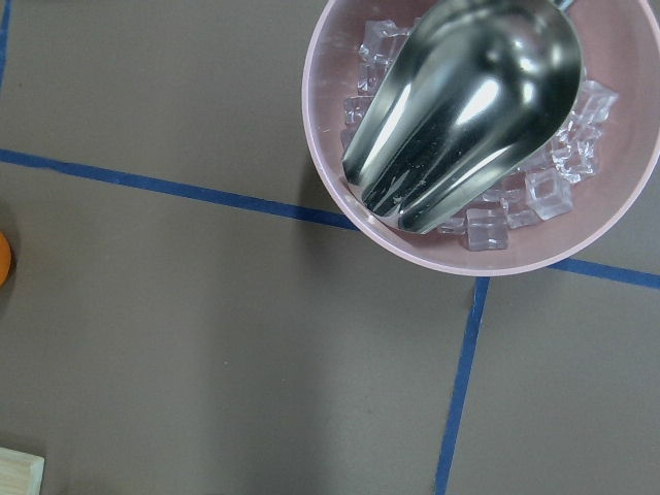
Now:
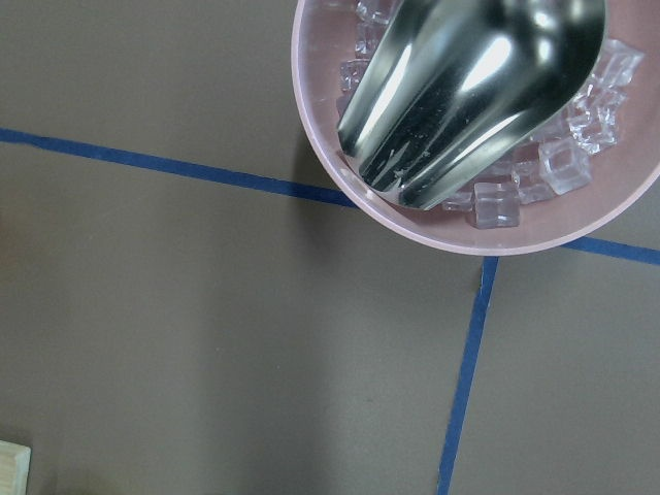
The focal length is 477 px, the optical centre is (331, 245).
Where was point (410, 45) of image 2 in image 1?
[410, 84]
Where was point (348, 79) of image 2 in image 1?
[351, 113]
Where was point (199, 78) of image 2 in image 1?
[212, 110]
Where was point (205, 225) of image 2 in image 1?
[216, 245]
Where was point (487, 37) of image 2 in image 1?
[477, 79]
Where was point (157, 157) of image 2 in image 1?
[172, 181]
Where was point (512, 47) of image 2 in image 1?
[499, 88]
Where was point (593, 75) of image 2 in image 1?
[573, 113]
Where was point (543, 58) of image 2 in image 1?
[528, 98]
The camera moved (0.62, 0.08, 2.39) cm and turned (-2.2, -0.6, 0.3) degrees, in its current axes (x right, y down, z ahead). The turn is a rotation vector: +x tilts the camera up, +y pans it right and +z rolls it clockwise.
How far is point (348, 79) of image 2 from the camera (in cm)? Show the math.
Same point in image 1: (351, 113)
Lens distortion: small
Corrected for the turn = (351, 113) rotated by (2.2, 0.6, -0.3) degrees = (356, 93)
Disparity in y = 93 - 79 = 14 px
Pixels from centre = 93 - 245 = -152 px
Depth = (focal length × move down - pixels from centre × move ahead) / disparity = (477 × 0.08 - (-152) × 2.39) / 14 = (38.16 - (-363.28)) / 14 = 401.44 / 14 = 28.7 cm
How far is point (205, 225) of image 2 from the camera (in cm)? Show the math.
Same point in image 1: (216, 245)
Lens distortion: small
Corrected for the turn = (216, 245) rotated by (2.2, 0.6, -0.3) degrees = (221, 227)
Disparity in x = 221 - 205 = 16 px
Pixels from centre = 221 - 331 = -110 px
Depth = (focal length × move right - pixels from centre × move ahead) / disparity = (477 × 0.62 - (-110) × 2.39) / 16 = (295.74 - (-262.9)) / 16 = 558.64 / 16 = 34.9 cm
